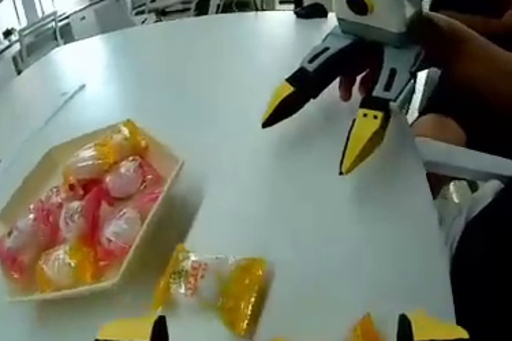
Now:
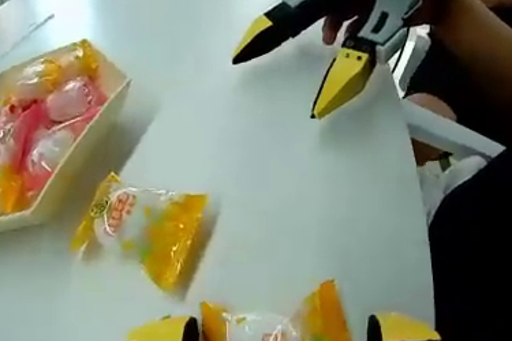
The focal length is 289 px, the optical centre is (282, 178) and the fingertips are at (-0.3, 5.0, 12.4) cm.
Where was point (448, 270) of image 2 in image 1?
[471, 293]
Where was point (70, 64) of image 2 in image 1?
[121, 145]
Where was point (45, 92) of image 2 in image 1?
[102, 172]
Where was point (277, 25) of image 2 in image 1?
[299, 89]
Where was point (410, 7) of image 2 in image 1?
[415, 60]
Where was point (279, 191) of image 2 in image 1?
[320, 246]
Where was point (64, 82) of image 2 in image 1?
[119, 162]
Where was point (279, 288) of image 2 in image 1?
[329, 323]
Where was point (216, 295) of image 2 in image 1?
[279, 333]
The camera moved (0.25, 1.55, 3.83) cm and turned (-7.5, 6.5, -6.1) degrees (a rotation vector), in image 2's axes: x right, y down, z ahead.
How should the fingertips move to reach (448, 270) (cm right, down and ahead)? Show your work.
Match in image 1: (471, 293)
Lens distortion: too large to triangulate
Estimated depth ≈ 18.7 cm
Right of the camera ≈ 12.8 cm
Down from the camera ≈ 7.1 cm
Offset = (right, down, depth) − fingertips = (12.8, 7.1, 18.7) − (-0.3, 5.0, 12.4) = (13.1, 2.1, 6.3) cm
Would closing now pinch that exact spot? no
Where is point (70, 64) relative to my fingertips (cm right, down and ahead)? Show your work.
Match in image 1: (121, 145)
Lens distortion: too large to triangulate
Estimated depth ≈ 17.8 cm
Right of the camera ≈ -17.7 cm
Down from the camera ≈ -9.5 cm
Offset = (right, down, depth) − fingertips = (-17.7, -9.5, 17.8) − (-0.3, 5.0, 12.4) = (-17.4, -14.5, 5.4) cm
Would closing now pinch that exact spot? no
